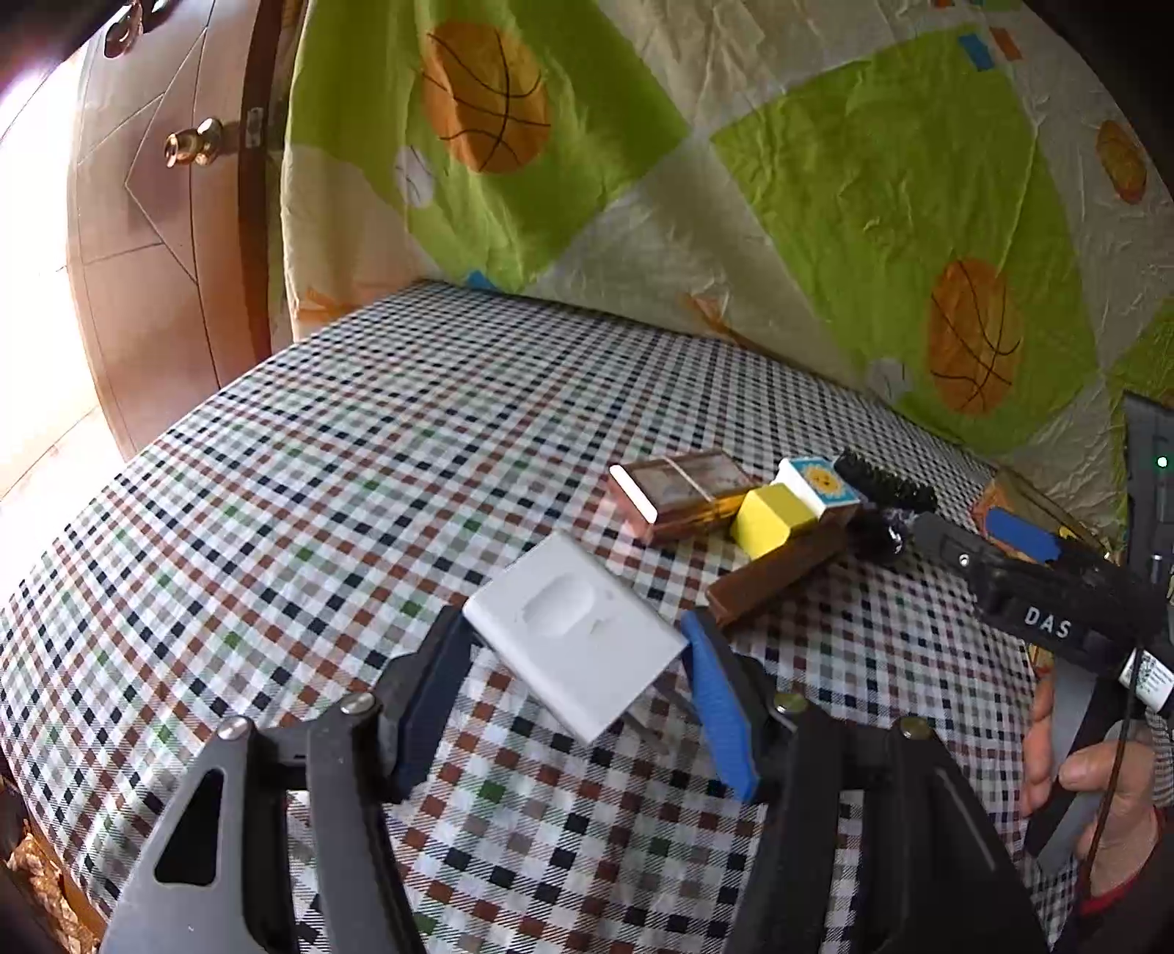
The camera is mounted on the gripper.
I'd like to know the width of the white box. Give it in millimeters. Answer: 46
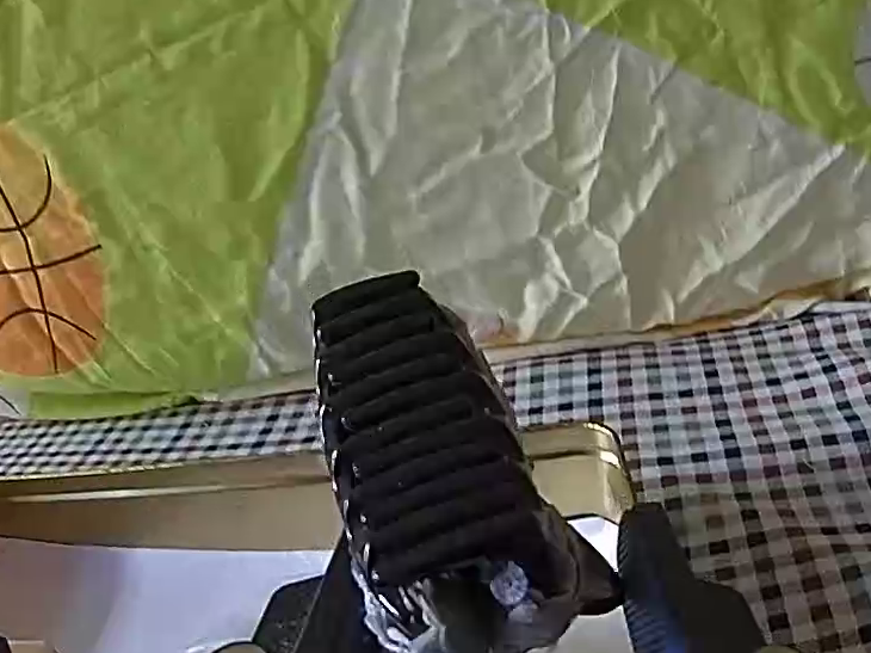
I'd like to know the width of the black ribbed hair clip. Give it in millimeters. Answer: 29
